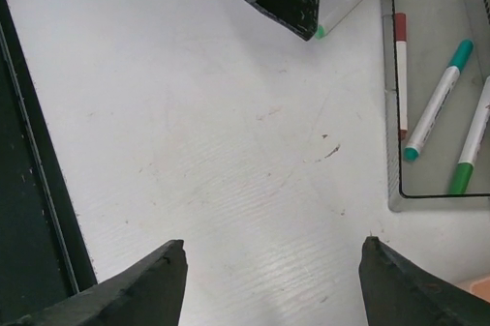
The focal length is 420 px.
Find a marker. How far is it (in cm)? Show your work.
Pixel: (448, 80)
Edge pixels: (407, 160), (468, 40)
Size in the image = √((468 − 407)² + (160 − 40)²) = 135 px
Physical size ≈ 12.4 cm
Depth = focal length × physical size ÷ size in the image = 420 × 12.4 ÷ 135 = 38.6 cm
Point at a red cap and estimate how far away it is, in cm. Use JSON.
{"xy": [400, 14], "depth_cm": 38.7}
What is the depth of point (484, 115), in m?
0.352
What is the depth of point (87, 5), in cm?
43.6
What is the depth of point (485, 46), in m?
0.382
